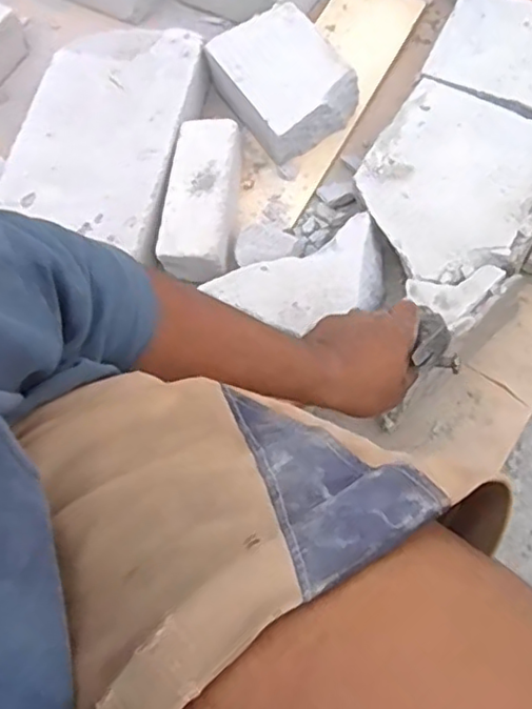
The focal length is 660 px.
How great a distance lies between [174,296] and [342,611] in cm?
29.0

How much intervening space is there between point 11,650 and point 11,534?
0.103 ft

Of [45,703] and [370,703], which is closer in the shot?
[370,703]

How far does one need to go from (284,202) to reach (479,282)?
281mm

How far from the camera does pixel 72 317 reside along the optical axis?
1.158 ft

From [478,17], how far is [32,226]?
2.449 feet

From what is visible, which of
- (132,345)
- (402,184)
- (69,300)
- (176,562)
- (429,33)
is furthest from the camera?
(429,33)

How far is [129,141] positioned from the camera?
82.4 cm

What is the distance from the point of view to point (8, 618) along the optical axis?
198 mm

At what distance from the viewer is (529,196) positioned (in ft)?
2.403

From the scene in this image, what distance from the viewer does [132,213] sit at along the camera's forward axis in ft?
2.568

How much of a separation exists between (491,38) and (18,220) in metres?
0.727

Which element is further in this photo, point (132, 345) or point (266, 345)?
point (266, 345)

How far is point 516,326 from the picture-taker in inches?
29.21

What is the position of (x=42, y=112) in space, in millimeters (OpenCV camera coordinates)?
(-283, -310, 846)

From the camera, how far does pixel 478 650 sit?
0.176 m

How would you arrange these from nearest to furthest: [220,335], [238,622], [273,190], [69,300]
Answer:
[238,622] → [69,300] → [220,335] → [273,190]

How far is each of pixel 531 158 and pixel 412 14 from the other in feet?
1.165

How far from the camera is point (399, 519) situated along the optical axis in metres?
0.212

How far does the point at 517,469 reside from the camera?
0.706 metres

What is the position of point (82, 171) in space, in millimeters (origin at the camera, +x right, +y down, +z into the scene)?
(-222, -224, 811)

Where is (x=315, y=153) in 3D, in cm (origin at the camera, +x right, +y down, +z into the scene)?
(6.6, -27.0, 86.7)

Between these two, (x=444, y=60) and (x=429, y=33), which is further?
(x=429, y=33)
